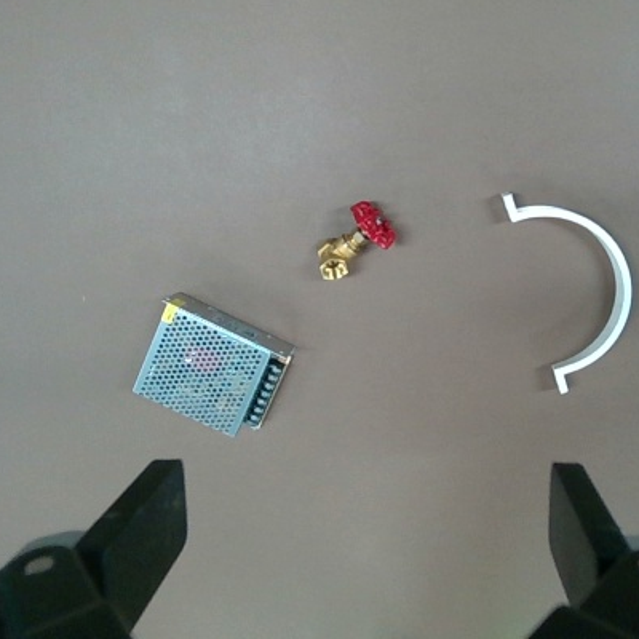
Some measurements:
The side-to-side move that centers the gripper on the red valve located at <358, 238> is 0.034 meters to the left.
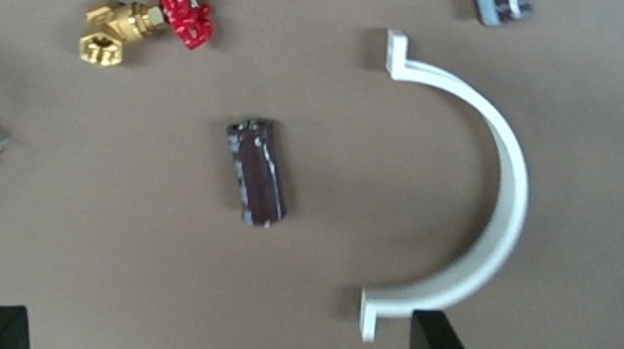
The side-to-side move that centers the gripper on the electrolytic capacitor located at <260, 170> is 0.010 meters to the right.
